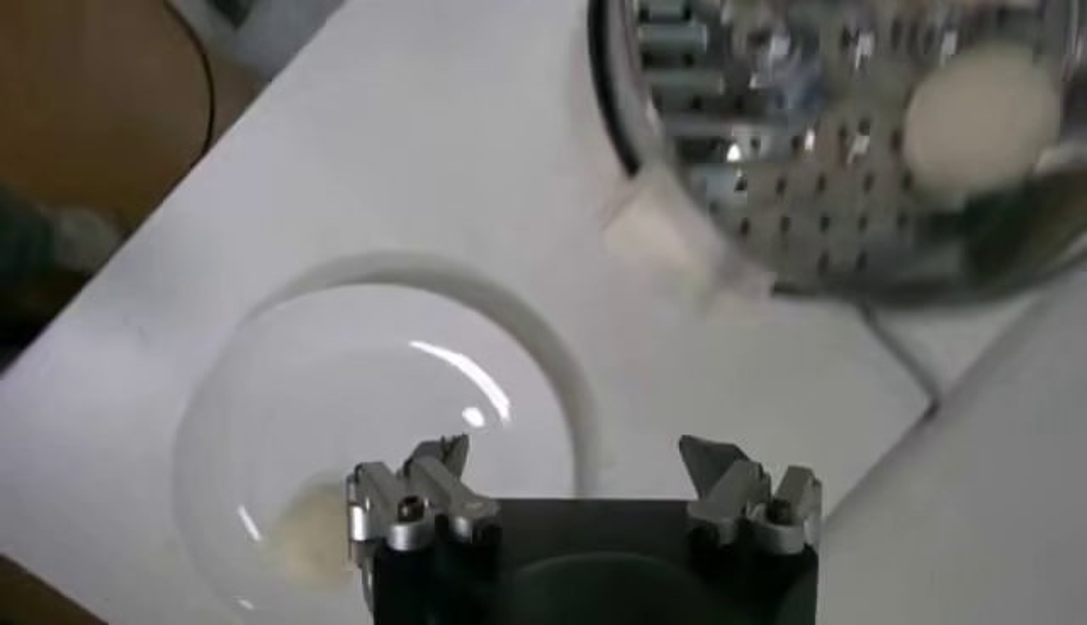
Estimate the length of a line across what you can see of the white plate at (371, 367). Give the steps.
Real size ≈ 30.7 cm
Edges: (187, 545), (517, 342)
Size in pixels = √((517 - 187)² + (545 - 342)²) = 387 px
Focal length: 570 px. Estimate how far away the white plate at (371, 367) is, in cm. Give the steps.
Distance from the camera = focal length · real size / size in pixels = 570 · 30.7 / 387 = 45.2 cm
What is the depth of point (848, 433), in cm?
51.7
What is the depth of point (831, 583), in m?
0.49
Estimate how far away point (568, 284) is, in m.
0.47
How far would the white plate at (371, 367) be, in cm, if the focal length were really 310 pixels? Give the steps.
Distance from the camera = focal length · real size / size in pixels = 310 · 30.7 / 387 = 24.6 cm
